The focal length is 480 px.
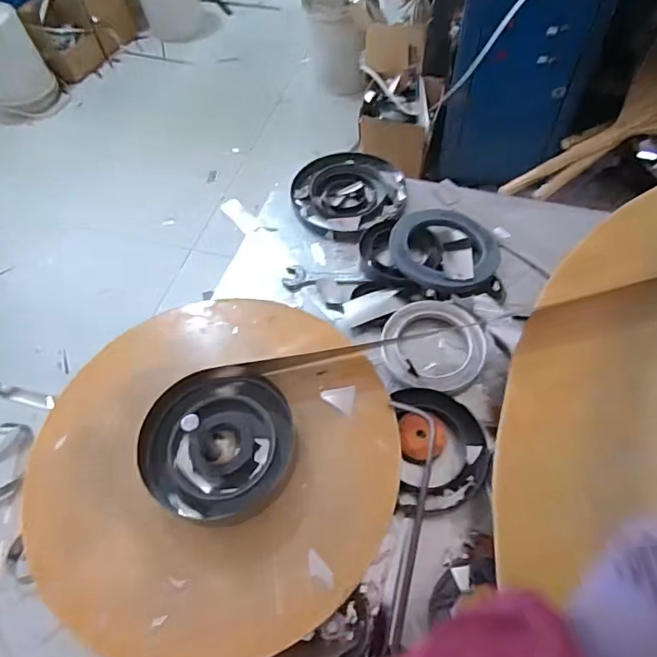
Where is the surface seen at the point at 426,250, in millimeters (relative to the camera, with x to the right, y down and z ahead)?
(148, -118, 729)

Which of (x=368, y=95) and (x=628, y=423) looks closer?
(x=628, y=423)

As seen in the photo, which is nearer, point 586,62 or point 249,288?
point 249,288

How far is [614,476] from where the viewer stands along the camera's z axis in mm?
498

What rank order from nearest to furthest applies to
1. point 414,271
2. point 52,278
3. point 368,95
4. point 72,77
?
1. point 414,271
2. point 368,95
3. point 52,278
4. point 72,77

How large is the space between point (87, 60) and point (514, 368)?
270.5cm

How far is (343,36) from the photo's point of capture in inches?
77.07

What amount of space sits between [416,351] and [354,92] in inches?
68.90

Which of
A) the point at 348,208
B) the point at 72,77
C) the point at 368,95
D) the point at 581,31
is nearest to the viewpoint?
the point at 348,208

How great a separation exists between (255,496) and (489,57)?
4.928 feet

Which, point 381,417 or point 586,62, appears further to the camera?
point 586,62

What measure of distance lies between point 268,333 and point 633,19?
1.697m

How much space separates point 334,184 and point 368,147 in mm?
1061

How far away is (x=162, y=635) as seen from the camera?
43.6cm

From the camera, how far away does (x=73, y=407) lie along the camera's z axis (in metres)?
0.548

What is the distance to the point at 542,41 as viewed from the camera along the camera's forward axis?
1393mm

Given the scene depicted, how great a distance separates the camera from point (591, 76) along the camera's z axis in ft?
4.921

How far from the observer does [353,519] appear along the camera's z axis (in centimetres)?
48.3

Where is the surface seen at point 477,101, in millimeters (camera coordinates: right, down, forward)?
(482, -736, 1561)

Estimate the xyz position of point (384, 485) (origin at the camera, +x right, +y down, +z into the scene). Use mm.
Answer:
(58, 163, 499)

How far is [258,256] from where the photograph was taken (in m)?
0.748

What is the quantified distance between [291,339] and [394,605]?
0.315 m

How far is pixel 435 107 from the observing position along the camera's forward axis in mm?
1745
